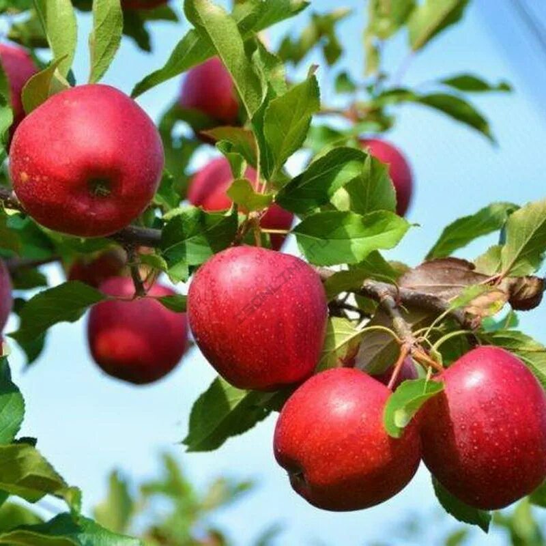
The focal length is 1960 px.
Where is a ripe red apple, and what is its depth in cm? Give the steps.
Position in the image: (86, 162)
Opposite edges: (22, 203), (150, 119)
Span in pixels = √((150 − 22)² + (203 − 119)²) = 153 px
Actual span ≈ 7.9 cm
Depth = focal length × actual span ÷ span in pixels = 1960 × 7.9 ÷ 153 = 101.2 cm
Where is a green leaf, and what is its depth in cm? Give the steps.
Position in the image: (347, 236)
Opposite edges: (298, 241), (409, 226)
Span in pixels = √((409 − 298)² + (241 − 226)²) = 112 px
Actual span ≈ 6.1 cm
Depth = focal length × actual span ÷ span in pixels = 1960 × 6.1 ÷ 112 = 106.8 cm
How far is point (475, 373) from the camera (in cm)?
99.8
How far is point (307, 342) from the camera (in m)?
1.016
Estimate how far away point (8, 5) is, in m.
1.326
